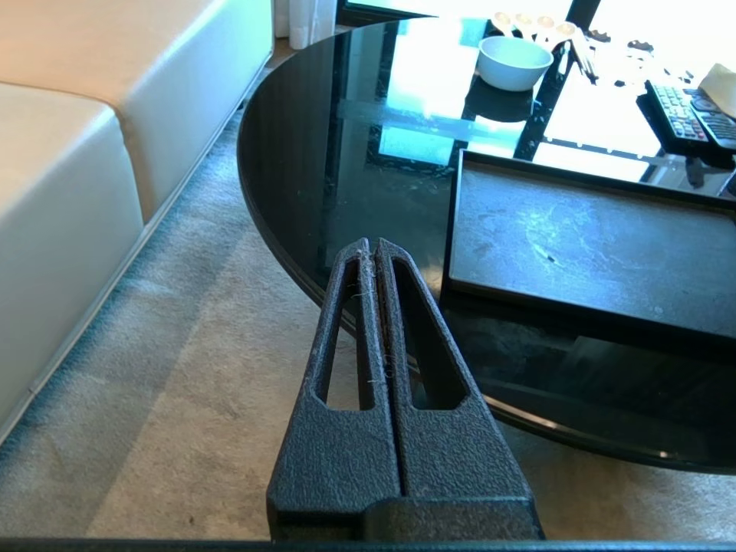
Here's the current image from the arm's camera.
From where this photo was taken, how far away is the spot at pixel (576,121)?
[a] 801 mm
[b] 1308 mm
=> a
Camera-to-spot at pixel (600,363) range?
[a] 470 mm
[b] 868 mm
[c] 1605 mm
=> a
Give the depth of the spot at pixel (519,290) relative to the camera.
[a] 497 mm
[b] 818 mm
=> a
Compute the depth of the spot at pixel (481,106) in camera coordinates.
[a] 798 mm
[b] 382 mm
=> a
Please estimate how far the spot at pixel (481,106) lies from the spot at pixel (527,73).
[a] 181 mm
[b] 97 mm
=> b
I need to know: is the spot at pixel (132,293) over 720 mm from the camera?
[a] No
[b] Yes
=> b
